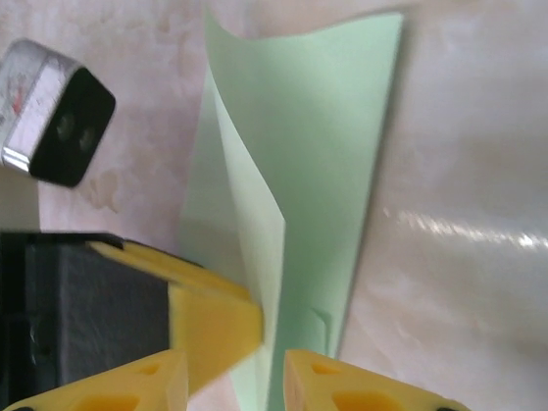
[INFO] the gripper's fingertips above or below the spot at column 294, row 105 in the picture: below
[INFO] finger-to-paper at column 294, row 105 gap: 3.9 inches
